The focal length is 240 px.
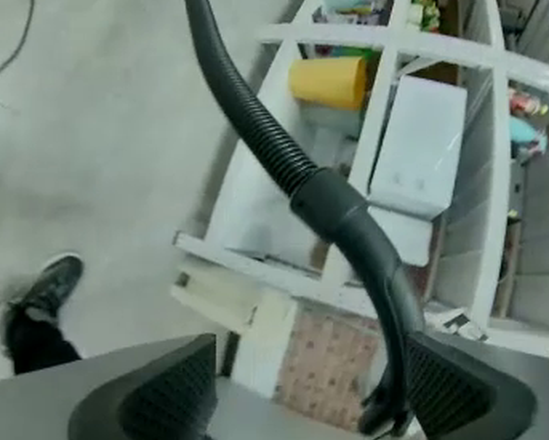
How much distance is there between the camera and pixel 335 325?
4.074ft

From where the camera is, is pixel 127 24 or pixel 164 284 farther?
pixel 164 284

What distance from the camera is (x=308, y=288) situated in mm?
674

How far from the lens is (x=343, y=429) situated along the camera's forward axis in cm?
110.3

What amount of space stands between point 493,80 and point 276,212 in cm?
107.1

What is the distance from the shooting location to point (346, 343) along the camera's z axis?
3.948 feet

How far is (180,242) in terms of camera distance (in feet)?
2.853

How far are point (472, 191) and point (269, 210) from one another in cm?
86.1

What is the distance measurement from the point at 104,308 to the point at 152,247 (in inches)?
9.75

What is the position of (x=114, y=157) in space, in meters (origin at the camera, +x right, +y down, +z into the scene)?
(-0.443, -0.167, 0.614)

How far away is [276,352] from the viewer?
4.285 feet

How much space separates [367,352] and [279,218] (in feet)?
2.872

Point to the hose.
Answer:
[232,80]

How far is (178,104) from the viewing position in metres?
0.745

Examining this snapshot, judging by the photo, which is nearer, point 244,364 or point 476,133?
point 476,133

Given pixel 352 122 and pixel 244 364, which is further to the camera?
pixel 244 364

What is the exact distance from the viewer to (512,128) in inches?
21.71

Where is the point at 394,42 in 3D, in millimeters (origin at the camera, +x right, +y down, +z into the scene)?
(433, -687, 725)
